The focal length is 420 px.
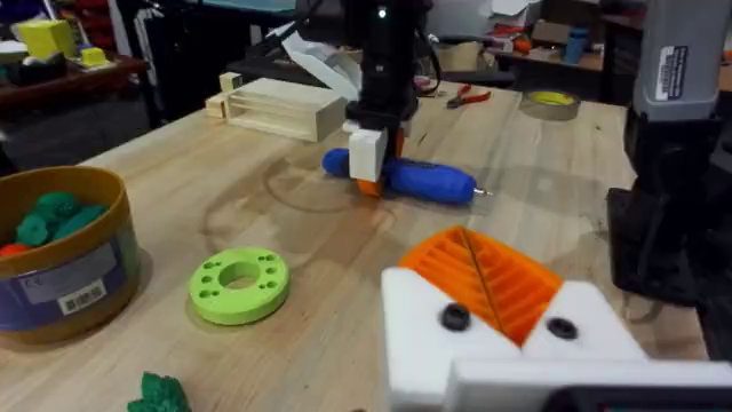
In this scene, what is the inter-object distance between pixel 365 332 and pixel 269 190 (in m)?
0.27

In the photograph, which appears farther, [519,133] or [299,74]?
[299,74]

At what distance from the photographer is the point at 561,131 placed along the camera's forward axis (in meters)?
0.74

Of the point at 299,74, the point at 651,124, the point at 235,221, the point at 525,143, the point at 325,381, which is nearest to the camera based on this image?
the point at 325,381

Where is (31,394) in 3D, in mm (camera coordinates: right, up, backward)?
(-242, -134, -304)

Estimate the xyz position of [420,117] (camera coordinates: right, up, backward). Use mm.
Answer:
(108, 174, -779)

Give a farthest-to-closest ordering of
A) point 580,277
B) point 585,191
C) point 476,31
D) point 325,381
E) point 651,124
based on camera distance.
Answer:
point 476,31 > point 585,191 > point 580,277 > point 651,124 > point 325,381

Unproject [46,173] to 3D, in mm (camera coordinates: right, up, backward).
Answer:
(-293, 34, -385)

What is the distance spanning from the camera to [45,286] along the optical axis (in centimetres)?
30.2

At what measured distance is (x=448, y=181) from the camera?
49.9cm

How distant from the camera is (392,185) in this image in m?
0.54

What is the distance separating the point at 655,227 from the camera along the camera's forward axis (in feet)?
1.29

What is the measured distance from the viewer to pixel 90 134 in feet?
9.14

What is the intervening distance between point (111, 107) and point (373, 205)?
3428 mm

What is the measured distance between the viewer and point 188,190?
21.51 inches

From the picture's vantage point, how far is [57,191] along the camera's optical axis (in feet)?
1.28

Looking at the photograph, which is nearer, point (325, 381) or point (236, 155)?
point (325, 381)

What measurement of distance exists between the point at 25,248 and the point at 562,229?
0.53m

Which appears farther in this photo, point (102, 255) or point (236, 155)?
point (236, 155)

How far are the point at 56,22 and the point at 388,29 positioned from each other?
146.2 centimetres

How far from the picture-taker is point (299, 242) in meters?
0.46

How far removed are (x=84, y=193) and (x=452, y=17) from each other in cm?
206.6

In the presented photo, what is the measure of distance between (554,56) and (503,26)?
11.93 inches
